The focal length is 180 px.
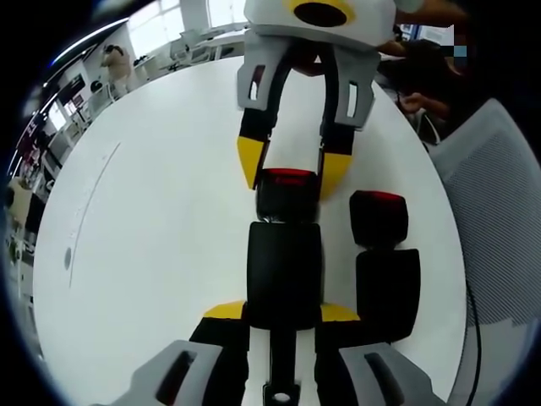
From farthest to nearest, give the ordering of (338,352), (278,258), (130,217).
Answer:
(130,217)
(278,258)
(338,352)

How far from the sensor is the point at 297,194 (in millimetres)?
145

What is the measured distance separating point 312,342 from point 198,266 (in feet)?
0.39

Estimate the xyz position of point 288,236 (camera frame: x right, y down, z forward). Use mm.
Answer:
(8, 14, 122)

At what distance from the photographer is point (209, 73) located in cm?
33.7

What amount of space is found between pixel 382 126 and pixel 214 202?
270 millimetres

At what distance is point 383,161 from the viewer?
0.629ft

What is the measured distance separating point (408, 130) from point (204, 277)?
37.0 centimetres

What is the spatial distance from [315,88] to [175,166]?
279 mm

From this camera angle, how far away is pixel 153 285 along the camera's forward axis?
0.440 ft

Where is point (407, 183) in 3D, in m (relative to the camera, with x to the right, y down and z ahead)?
(0.162, -0.040, 0.179)

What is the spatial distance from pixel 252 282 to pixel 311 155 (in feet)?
0.49

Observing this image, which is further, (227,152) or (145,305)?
(227,152)

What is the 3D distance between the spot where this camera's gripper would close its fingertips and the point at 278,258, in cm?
3.0

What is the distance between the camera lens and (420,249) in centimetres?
14.5

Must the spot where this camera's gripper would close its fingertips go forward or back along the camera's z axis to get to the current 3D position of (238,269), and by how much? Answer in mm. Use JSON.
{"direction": "forward", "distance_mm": 27}

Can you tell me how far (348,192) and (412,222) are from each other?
8.5 cm

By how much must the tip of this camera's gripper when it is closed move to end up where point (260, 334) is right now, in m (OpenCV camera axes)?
(-0.017, 0.036, 0.005)

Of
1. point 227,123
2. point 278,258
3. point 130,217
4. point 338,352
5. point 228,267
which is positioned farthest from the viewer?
point 227,123

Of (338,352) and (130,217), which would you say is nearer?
(338,352)

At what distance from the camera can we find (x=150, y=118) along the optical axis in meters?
0.26

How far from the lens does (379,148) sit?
202 mm

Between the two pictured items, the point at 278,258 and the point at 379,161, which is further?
the point at 379,161

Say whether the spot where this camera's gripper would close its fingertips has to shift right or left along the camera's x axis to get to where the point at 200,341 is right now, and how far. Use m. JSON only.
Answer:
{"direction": "left", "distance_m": 0.038}

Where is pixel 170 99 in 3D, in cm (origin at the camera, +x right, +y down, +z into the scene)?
(-24.0, -26.0, 28.3)

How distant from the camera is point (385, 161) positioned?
0.19m

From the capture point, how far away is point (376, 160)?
192 mm
